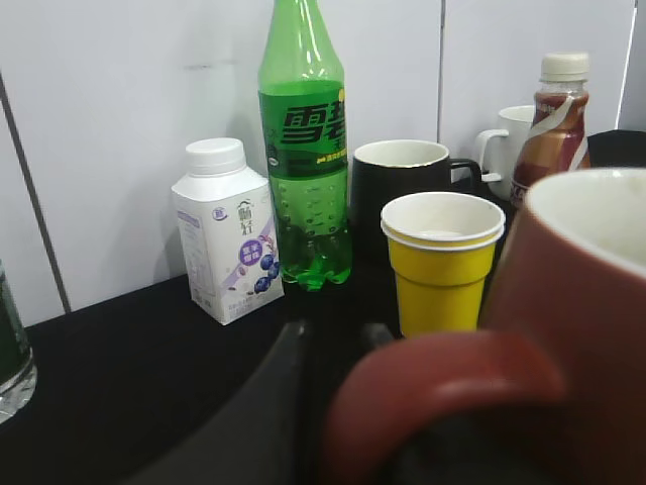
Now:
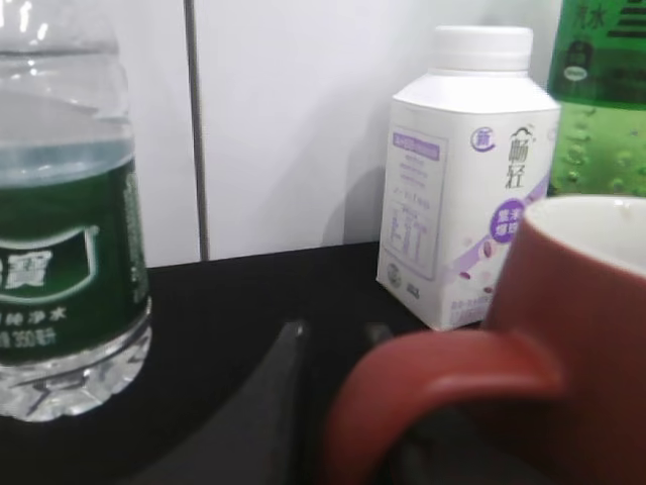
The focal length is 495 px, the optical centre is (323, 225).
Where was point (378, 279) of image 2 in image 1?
[192, 299]
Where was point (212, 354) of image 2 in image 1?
[78, 372]
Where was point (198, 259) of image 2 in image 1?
[63, 312]
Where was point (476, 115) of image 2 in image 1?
[212, 202]
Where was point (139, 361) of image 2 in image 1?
[31, 388]
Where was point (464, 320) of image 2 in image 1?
[240, 315]
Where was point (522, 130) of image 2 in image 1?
[243, 203]
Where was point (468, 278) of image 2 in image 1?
[235, 289]
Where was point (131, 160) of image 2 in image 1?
[1, 273]
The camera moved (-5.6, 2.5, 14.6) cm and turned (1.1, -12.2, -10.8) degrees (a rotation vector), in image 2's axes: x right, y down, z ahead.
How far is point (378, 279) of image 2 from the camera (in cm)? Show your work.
Match in image 1: (192, 299)
Lens distortion: small
With the camera's turn undone = (192, 299) rotated by (-1.1, 12.2, 10.8) degrees = (288, 291)
Parallax in x = 288 - 378 = -90 px
Pixels from centre = 288 - 323 = -35 px
Depth = (focal length × move right - pixels from centre × move ahead) / parallax = (495 × (-5.6) - (-35) × 14.6) / (-90) = (-2772 - (-511)) / (-90) = -2261 / (-90) = 25.1 cm
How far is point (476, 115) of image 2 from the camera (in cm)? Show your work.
Match in image 1: (212, 202)
Lens distortion: small
With the camera's turn undone = (212, 202) rotated by (-1.1, 12.2, 10.8) degrees = (324, 202)
Parallax in x = 324 - 476 = -152 px
Pixels from centre = 324 - 323 = 1 px
Depth = (focal length × move right - pixels from centre × move ahead) / parallax = (495 × (-5.6) - 1 × 14.6) / (-152) = (-2772 - 14.6) / (-152) = -2786.6 / (-152) = 18.3 cm
